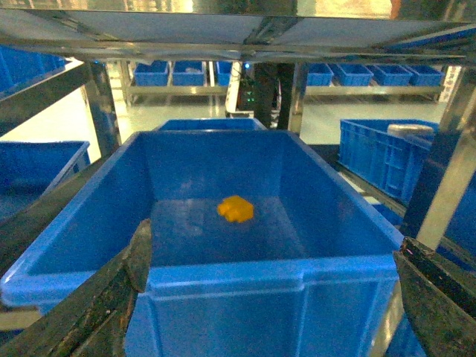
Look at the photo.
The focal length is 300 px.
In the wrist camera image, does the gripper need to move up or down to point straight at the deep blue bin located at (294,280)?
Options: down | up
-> down
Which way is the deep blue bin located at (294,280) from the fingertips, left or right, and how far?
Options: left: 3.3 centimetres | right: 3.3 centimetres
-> right: 3.3 centimetres
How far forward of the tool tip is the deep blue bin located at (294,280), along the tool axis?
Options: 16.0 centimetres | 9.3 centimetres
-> 9.3 centimetres
